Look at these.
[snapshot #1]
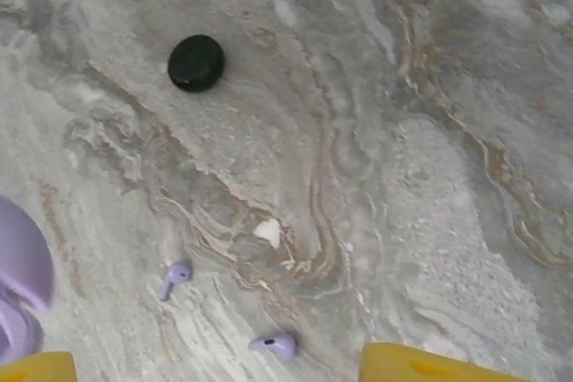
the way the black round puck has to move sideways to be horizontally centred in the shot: right.
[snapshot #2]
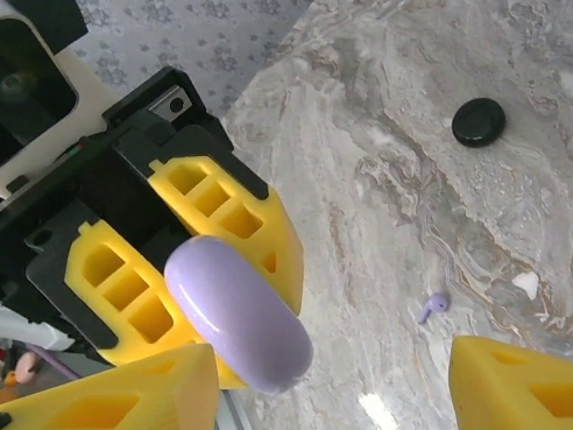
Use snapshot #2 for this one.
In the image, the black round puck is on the right.
